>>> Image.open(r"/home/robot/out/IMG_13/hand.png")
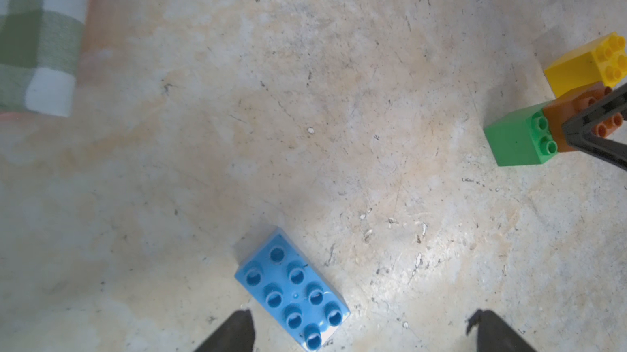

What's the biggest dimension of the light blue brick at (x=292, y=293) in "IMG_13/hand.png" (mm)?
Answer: 62mm
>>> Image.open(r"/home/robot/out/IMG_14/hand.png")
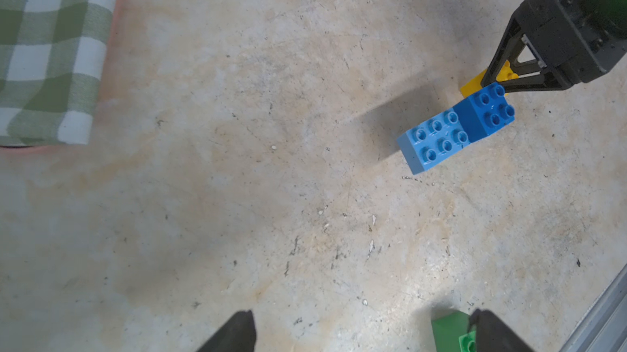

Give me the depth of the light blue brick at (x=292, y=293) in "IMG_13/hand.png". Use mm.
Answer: 153mm
